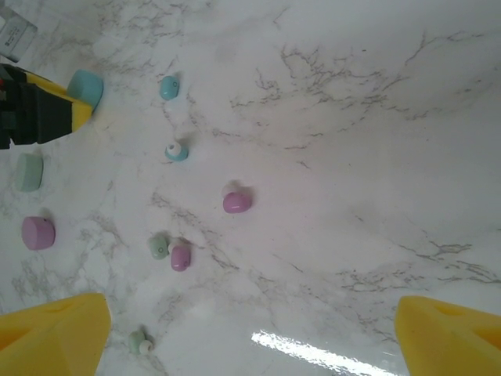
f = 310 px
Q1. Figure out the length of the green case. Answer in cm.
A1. Roughly 6 cm at its longest.

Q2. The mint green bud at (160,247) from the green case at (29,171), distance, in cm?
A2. Approximately 32 cm.

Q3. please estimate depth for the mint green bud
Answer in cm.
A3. Roughly 28 cm.

